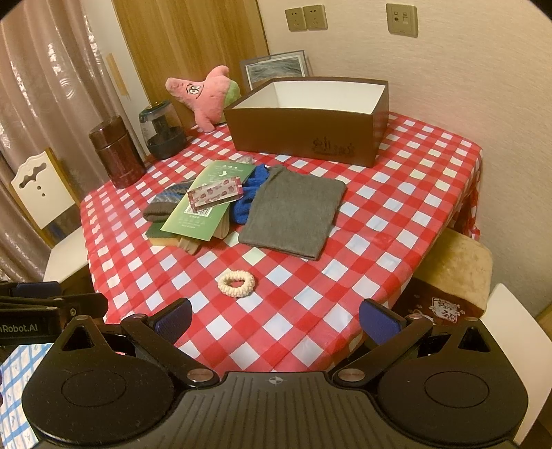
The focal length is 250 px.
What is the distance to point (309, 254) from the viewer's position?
36.1 cm

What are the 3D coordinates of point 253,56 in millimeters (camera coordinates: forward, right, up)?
(802, -84, 692)

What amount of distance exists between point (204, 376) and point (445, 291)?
0.588 metres

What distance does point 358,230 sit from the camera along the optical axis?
382 mm

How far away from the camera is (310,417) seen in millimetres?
44

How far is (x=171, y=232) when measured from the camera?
16.70 inches

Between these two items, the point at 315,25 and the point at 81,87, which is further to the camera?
the point at 81,87

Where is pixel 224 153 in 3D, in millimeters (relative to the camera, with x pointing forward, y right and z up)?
(628, -130, 218)

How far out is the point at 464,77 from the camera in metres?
0.397

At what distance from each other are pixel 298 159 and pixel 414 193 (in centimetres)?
25.5

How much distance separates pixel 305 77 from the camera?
616 millimetres

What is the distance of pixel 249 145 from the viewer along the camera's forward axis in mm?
589

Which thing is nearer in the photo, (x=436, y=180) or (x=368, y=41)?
(x=436, y=180)

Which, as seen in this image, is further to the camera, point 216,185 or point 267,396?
point 216,185

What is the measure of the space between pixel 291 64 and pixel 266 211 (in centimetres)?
61.9

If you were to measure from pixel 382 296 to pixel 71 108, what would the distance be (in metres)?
1.691

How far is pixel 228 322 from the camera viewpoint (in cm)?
32.3

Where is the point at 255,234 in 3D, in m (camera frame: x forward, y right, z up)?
(0.403, -0.031, 0.007)

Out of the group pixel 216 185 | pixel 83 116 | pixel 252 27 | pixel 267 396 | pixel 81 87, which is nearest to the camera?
pixel 267 396

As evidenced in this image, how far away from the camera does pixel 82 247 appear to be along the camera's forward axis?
1.062 m

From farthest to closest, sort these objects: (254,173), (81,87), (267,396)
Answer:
1. (81,87)
2. (254,173)
3. (267,396)

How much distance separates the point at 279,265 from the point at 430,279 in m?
0.375

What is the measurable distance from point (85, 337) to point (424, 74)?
76.1 cm
